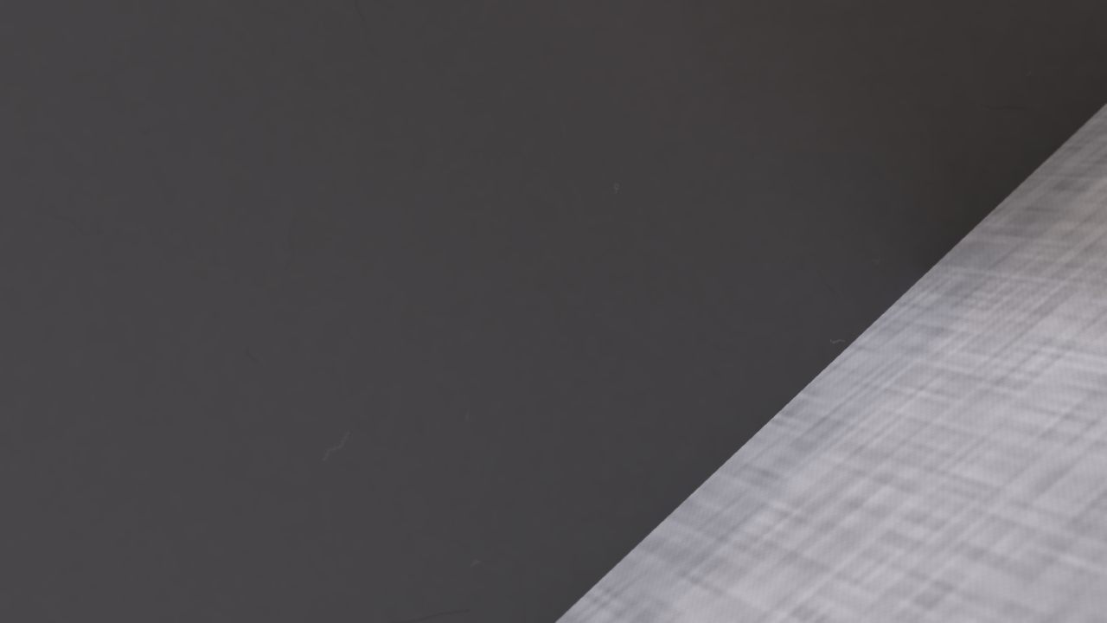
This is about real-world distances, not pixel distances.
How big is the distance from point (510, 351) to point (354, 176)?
3.3 cm

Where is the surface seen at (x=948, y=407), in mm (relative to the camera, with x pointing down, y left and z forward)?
(14, -56, 209)

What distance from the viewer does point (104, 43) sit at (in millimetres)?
168

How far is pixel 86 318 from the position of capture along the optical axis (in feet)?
0.55

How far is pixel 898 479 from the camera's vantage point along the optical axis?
0.652ft

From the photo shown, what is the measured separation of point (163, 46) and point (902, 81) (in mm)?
126

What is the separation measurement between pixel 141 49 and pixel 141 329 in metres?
0.03

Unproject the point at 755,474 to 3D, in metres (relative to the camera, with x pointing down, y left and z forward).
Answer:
(0.024, -0.030, 0.217)

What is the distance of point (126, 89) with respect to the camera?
17.0cm

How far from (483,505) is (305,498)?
0.087ft

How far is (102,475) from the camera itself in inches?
6.68

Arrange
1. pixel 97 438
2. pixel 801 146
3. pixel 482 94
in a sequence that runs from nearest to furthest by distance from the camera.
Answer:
pixel 97 438, pixel 482 94, pixel 801 146

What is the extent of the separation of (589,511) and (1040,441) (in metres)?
0.06

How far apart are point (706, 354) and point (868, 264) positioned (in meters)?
0.04

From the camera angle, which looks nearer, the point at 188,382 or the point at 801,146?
the point at 188,382

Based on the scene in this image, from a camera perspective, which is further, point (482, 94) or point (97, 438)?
point (482, 94)

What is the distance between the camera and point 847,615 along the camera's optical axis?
0.18m

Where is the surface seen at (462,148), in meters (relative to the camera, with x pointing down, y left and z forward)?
(-0.022, 0.012, 0.196)

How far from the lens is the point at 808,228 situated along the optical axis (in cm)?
23.3

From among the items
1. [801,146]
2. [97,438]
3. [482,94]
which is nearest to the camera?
[97,438]

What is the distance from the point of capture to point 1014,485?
18.5 cm

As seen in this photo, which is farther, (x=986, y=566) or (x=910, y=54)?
(x=910, y=54)

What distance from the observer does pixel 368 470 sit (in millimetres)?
189
